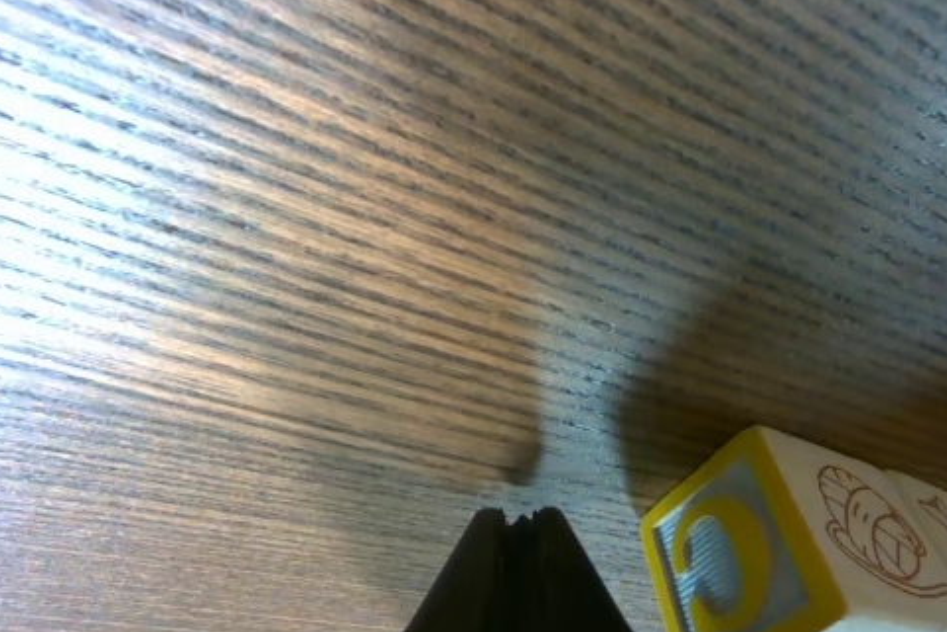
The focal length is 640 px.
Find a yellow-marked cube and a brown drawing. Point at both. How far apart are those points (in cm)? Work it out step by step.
Yellow-marked cube: at (803, 579), depth ≈ 7.9 cm
Brown drawing: at (873, 536), depth ≈ 8.8 cm
Difference in the image plane ≈ 1.4 cm
Depth difference = 8.8 - 7.9 = 0.9 cm
Distance = √(difference in the image plane² + depth difference²) = √(1.4² + 0.9²) = 1.7 cm
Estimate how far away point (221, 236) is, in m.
0.069
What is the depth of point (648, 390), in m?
0.091
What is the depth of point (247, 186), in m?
0.066
